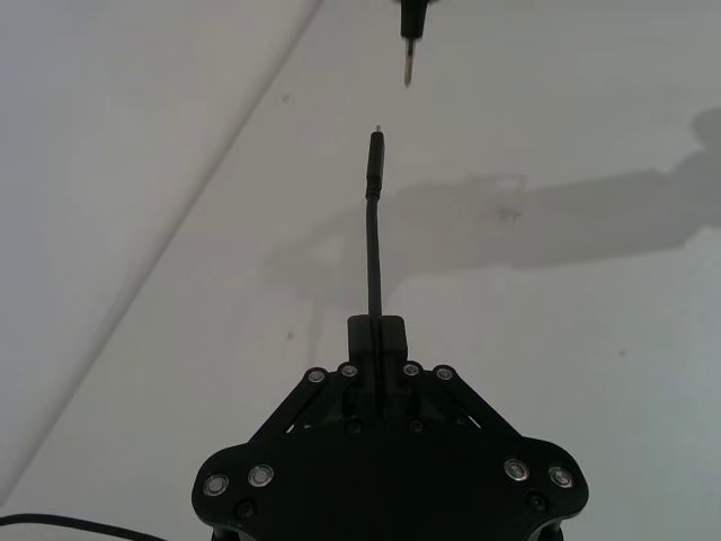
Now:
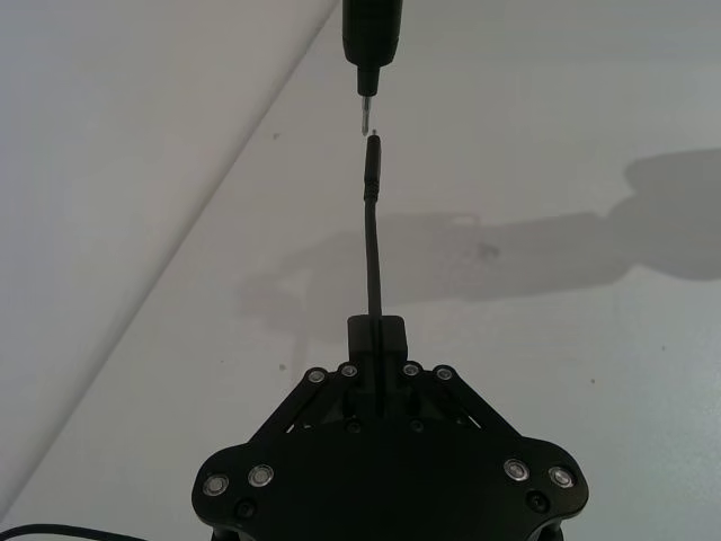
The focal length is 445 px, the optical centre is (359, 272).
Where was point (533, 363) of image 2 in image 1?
[554, 333]
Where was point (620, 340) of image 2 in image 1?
[649, 310]
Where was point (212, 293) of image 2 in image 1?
[219, 261]
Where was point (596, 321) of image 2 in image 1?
[623, 289]
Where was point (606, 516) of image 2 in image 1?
[631, 493]
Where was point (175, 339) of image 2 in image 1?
[181, 308]
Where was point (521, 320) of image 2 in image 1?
[541, 288]
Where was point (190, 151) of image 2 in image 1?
[197, 117]
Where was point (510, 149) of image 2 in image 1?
[533, 109]
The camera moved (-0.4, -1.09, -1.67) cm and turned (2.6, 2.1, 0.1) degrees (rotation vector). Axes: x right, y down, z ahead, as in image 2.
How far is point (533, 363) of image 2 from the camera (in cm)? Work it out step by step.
In image 1: (554, 333)
Lens distortion: small
Corrected for the turn = (554, 333) rotated by (-2.6, -2.1, -0.1) degrees = (536, 352)
Shift in y = 352 - 363 = -11 px
Pixels from centre = 352 - 272 = 80 px
Depth = (focal length * move down - pixels from centre * move ahead) / shift = (445 * (-1.09) - 80 * (-1.67)) / (-11) = (-485.05 - (-133.6)) / (-11) = -351.45 / (-11) = 31.9 cm
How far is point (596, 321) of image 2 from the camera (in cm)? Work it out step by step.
In image 1: (623, 289)
Lens distortion: small
Corrected for the turn = (623, 289) rotated by (-2.6, -2.1, -0.1) degrees = (602, 308)
Shift in y = 308 - 321 = -13 px
Pixels from centre = 308 - 272 = 36 px
Depth = (focal length * move down - pixels from centre * move ahead) / shift = (445 * (-1.09) - 36 * (-1.67)) / (-13) = (-485.05 - (-60.12)) / (-13) = -424.93 / (-13) = 32.7 cm
